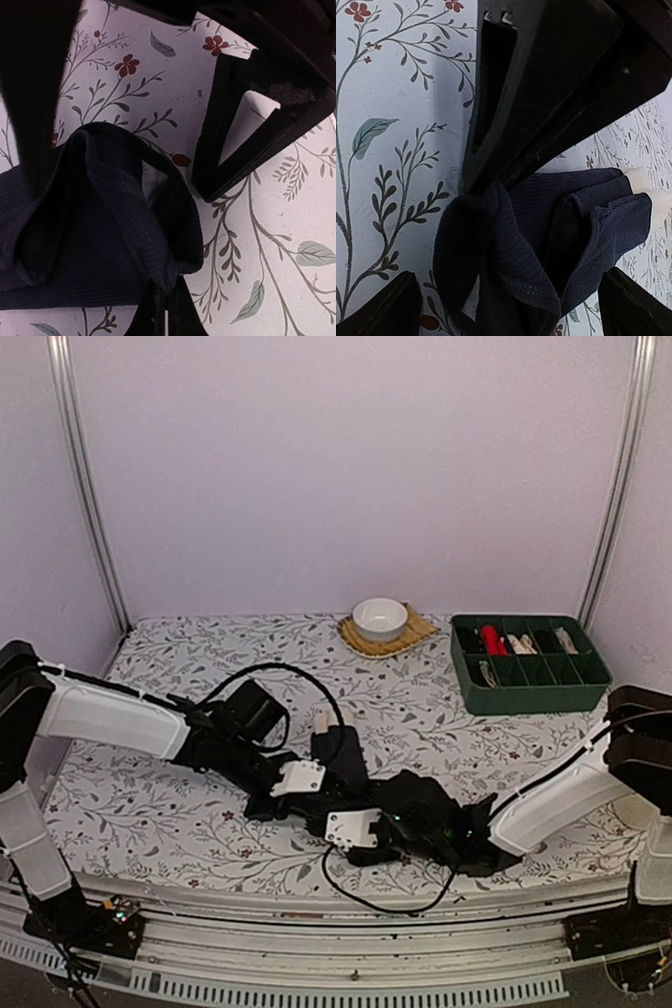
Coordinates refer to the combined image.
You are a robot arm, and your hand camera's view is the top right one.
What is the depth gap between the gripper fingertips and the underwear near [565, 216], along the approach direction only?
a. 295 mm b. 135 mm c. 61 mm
c
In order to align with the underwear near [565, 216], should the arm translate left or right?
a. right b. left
a
